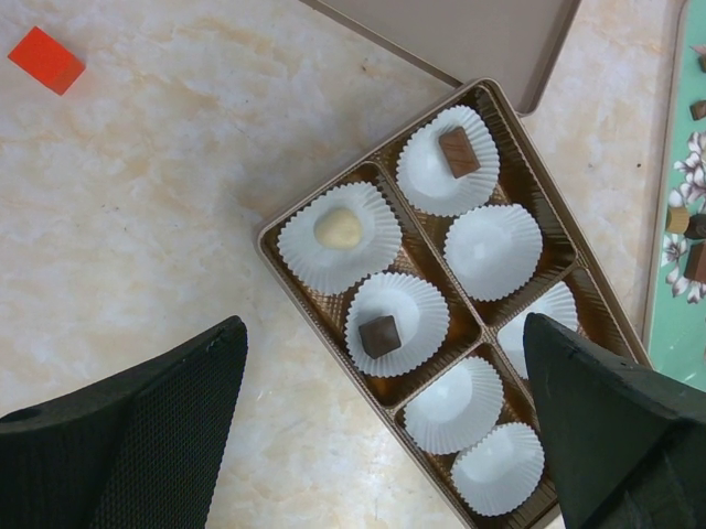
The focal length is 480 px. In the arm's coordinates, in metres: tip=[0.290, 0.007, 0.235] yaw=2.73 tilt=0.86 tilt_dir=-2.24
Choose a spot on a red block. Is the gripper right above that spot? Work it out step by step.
Red block: pixel (47, 61)
Going straight down, the gripper lands at: (305, 278)
Error right in the image ~ -0.153 m
Error up in the image ~ 0.134 m
Image right, in the arm's axes = (cos(yaw), sin(yaw)) = (cos(2.73), sin(2.73)) = (-0.916, 0.400)
Image up, in the arm's axes = (-sin(yaw), cos(yaw)) = (-0.400, -0.916)
Move = error right * image right + error up * image up = -0.153 * (-0.916, 0.400) + 0.134 * (-0.400, -0.916) = (0.087, -0.184) m
Goal = tip + move = (0.290, 0.007) + (0.087, -0.184) = (0.377, -0.177) m
Distance to move = sqrt(0.087**2 + (-0.184)**2) = 0.204 m
Lined up (within 0.02 m)? 0.204 >= 0.02, so no
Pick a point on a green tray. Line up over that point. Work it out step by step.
Green tray: pixel (687, 305)
Going straight down, the gripper lands at: (305, 278)
Error right in the image ~ 0.373 m
Error up in the image ~ -0.036 m
Image right, in the arm's axes = (cos(yaw), sin(yaw)) = (cos(2.73), sin(2.73)) = (-0.916, 0.400)
Image up, in the arm's axes = (-sin(yaw), cos(yaw)) = (-0.400, -0.916)
Move = error right * image right + error up * image up = 0.373 * (-0.916, 0.400) + (-0.036) * (-0.400, -0.916) = (-0.327, 0.182) m
Goal = tip + move = (0.290, 0.007) + (-0.327, 0.182) = (-0.037, 0.189) m
Distance to move = sqrt((-0.327)**2 + 0.182**2) = 0.374 m
Lined up before the move (within 0.02 m)? 0.374 >= 0.02, so no
